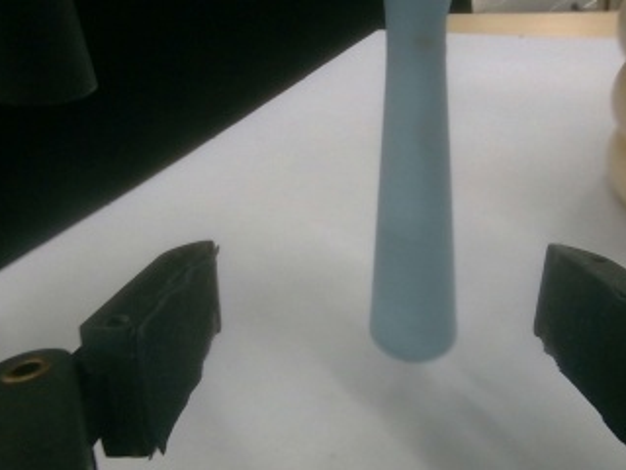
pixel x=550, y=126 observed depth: 27.1 cm
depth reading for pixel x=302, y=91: 46.1 cm
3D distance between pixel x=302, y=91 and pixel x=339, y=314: 31.1 cm
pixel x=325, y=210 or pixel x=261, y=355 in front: Pixel x=261, y=355
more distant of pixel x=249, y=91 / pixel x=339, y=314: Pixel x=249, y=91
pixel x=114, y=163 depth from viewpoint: 53.9 cm
